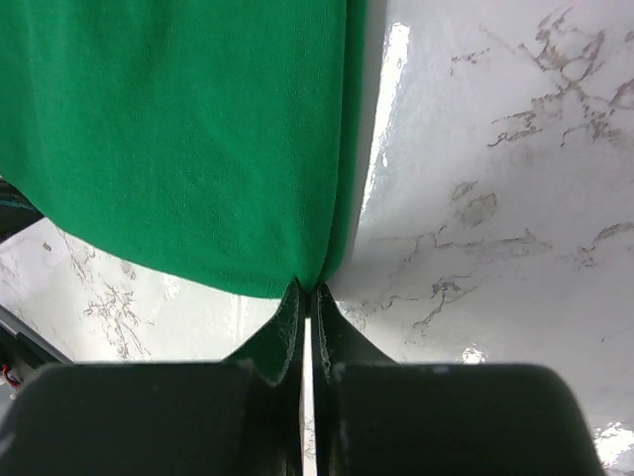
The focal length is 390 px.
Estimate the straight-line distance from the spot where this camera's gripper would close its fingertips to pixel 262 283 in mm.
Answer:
24

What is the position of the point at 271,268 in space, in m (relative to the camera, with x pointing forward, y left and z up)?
(0.154, 0.017, -0.012)

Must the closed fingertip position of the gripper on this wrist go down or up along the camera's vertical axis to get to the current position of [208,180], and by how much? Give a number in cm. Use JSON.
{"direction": "up", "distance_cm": 4.3}

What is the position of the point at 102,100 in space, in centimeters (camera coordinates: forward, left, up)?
(15.9, 8.8, 5.7)

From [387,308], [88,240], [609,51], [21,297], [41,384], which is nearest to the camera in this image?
[41,384]

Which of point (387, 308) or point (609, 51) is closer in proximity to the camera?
point (609, 51)

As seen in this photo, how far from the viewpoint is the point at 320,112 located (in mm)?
118

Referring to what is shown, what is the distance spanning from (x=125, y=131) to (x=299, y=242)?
0.090 m

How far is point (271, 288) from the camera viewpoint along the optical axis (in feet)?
0.523

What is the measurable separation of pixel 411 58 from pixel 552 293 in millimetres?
75

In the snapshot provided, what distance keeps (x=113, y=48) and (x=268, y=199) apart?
84mm

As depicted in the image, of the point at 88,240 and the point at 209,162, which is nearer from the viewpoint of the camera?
the point at 209,162

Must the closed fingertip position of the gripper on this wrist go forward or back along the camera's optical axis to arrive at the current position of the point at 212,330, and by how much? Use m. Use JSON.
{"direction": "forward", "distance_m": 0.057}

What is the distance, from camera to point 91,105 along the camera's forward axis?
0.162 meters

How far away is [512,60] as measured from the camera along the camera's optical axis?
90 mm

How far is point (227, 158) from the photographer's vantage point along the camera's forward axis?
0.471ft

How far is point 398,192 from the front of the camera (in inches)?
4.67

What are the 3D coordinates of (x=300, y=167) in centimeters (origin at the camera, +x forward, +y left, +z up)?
(12.8, 0.5, 2.4)

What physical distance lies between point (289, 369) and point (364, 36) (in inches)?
3.45

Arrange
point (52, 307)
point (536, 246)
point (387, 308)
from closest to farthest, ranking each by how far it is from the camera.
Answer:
point (536, 246), point (387, 308), point (52, 307)

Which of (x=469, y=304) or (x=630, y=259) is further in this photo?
(x=469, y=304)

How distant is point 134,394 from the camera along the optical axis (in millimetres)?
32

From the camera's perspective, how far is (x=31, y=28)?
16.6 cm

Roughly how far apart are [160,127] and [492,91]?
0.120 metres

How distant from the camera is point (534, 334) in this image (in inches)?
4.55

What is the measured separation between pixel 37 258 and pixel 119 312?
0.093 m

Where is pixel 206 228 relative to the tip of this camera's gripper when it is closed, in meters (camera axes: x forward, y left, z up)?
(0.012, 0.043, 0.025)
